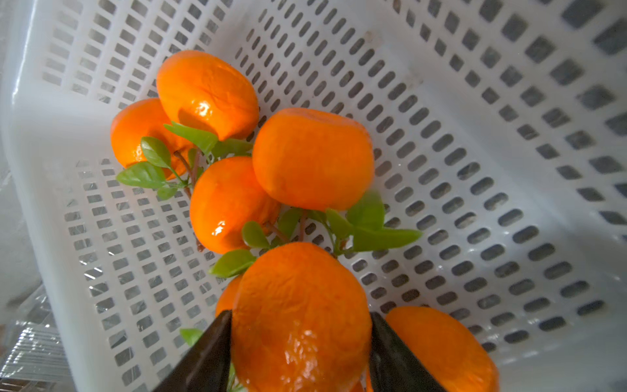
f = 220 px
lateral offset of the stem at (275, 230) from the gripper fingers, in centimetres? left: 1.7 centimetres
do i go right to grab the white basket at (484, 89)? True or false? true
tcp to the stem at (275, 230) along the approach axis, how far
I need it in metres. 0.047 metres
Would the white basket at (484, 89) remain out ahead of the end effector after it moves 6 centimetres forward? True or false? false
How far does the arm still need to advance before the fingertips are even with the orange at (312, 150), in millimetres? 32 millimetres
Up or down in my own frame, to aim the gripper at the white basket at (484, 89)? up
